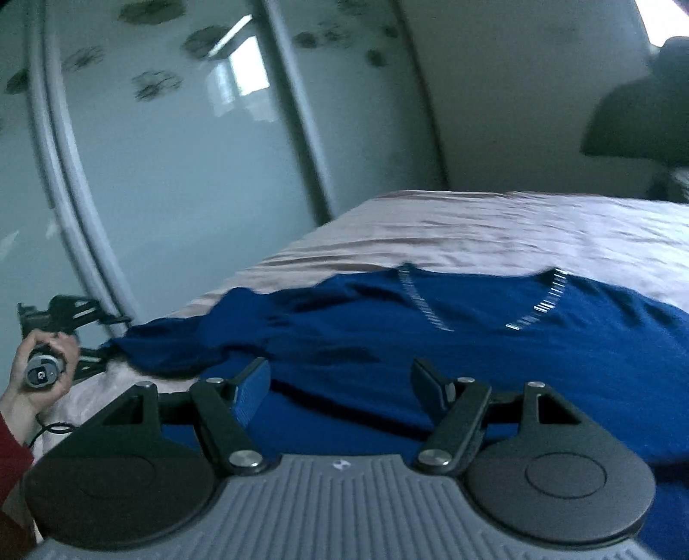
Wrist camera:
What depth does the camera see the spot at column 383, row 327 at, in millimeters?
308mm.
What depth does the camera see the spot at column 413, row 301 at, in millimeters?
339mm.
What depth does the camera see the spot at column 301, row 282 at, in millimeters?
468mm.
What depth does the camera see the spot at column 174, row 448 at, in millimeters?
54mm.
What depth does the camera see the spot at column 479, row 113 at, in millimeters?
1242mm.
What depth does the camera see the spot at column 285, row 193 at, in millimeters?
984mm.
